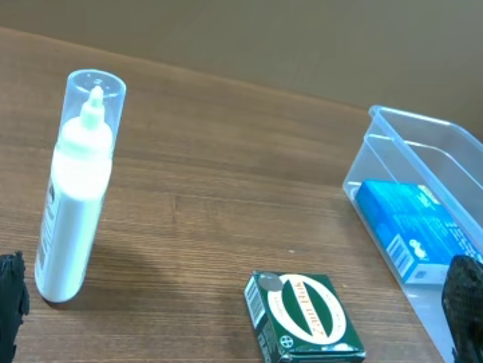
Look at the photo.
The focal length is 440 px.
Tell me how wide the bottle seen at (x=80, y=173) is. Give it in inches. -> Around 1.1 inches, I'd say.
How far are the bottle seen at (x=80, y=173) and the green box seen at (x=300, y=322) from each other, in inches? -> About 6.6 inches.
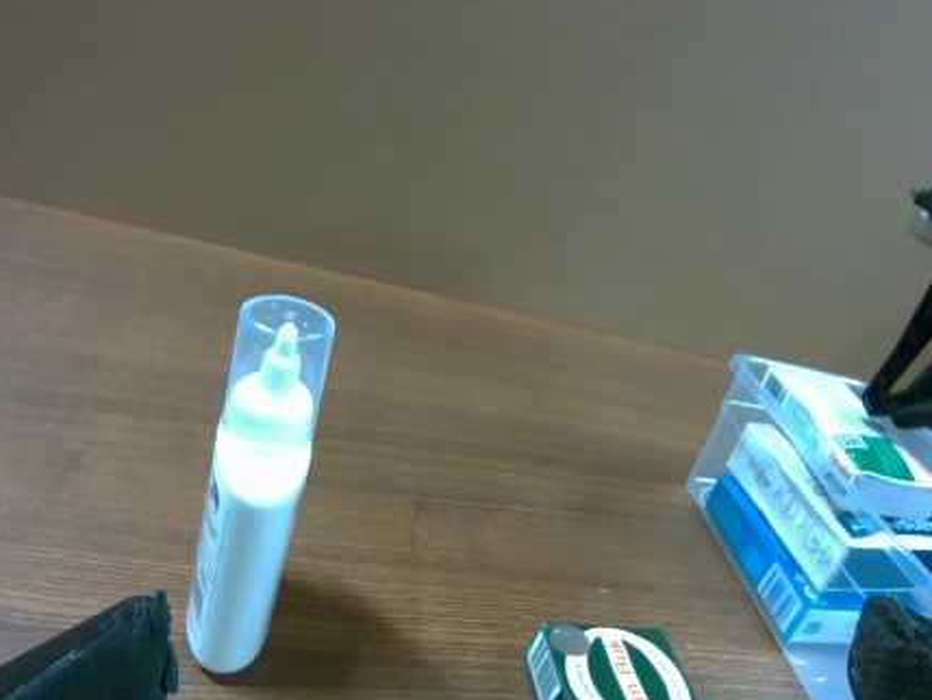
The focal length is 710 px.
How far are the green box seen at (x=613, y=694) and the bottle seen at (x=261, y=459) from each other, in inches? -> About 6.6 inches.
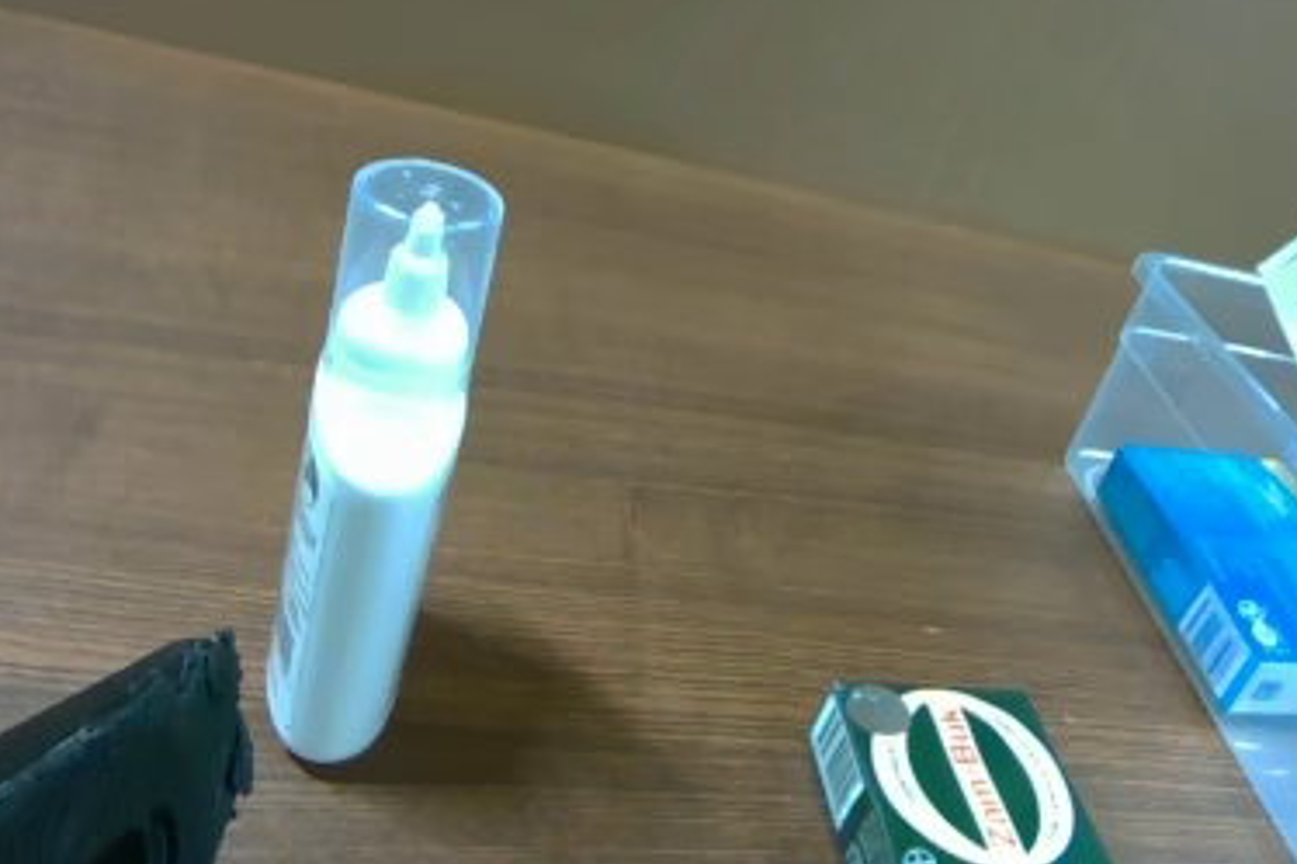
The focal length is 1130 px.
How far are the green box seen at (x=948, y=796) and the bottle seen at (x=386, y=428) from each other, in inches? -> About 6.5 inches.
